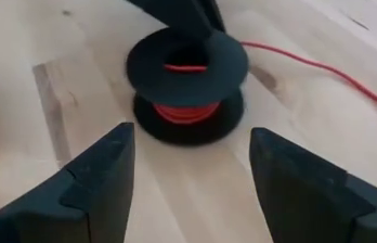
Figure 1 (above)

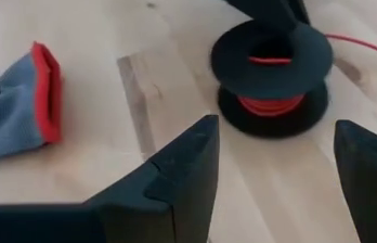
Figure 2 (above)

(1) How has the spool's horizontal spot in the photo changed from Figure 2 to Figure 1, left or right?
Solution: left
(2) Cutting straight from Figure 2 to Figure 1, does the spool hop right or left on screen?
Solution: left
